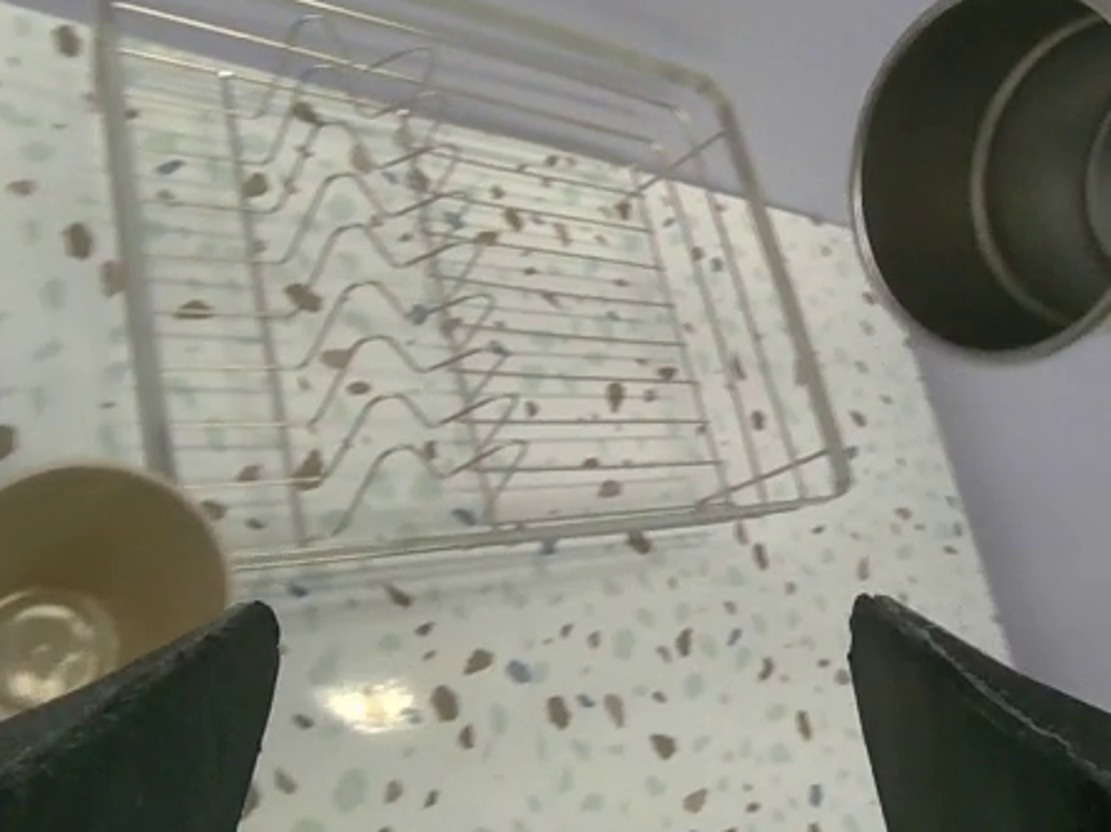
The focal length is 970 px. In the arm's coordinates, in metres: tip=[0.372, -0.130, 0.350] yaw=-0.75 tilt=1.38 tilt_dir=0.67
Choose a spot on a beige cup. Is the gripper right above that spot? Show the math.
Beige cup: pixel (80, 569)
Going straight down, the gripper lands at: (89, 830)
Offset right in the image ≈ -0.032 m
Offset up in the image ≈ 0.090 m
Image right, in the arm's axes = (cos(yaw), sin(yaw)) = (cos(-0.75), sin(-0.75)) = (0.732, -0.682)
Image up, in the arm's axes = (-sin(yaw), cos(yaw)) = (0.682, 0.732)
Move = offset right · image right + offset up · image up = -0.032 · (0.732, -0.682) + 0.090 · (0.682, 0.732) = (0.038, 0.088) m
New position = tip + move = (0.372, -0.130) + (0.038, 0.088) = (0.410, -0.042) m
Distance to move = √(0.038² + 0.088²) = 0.096 m
Lined up (within 0.02 m)? 0.096 ≥ 0.02, so no
